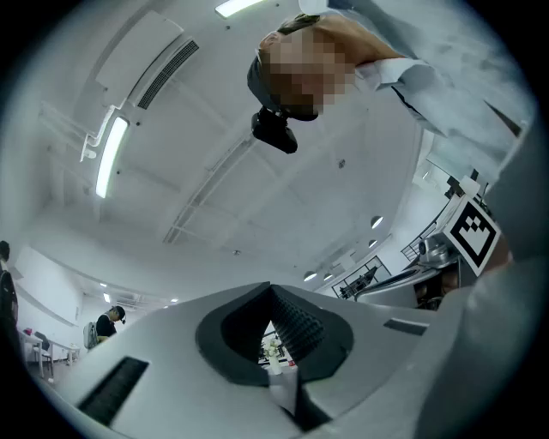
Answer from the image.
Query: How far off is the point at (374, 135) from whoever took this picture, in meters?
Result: The point at (374, 135) sits about 2.477m away.
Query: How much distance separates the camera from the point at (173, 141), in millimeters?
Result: Somewhere near 1410mm.
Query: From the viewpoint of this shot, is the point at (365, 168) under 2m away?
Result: No.
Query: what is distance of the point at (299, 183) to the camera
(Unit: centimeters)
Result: I'd estimate 291.3cm.
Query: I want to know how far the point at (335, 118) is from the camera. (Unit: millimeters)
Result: Around 2084mm.
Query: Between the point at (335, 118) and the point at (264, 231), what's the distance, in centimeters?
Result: Straight line: 324.2cm.
